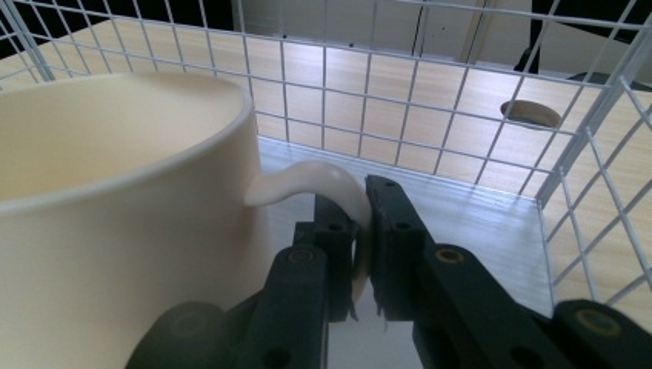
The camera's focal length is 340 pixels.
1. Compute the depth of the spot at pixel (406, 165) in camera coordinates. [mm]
About 239 millimeters.
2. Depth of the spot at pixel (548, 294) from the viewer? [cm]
About 15.5 centimeters.
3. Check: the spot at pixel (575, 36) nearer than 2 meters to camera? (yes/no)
Yes.
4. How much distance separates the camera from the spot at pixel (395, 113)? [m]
About 0.295 meters.
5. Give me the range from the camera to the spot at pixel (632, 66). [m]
About 0.141 meters.
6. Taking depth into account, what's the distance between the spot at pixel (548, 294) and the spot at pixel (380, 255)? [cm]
About 12.2 centimeters.
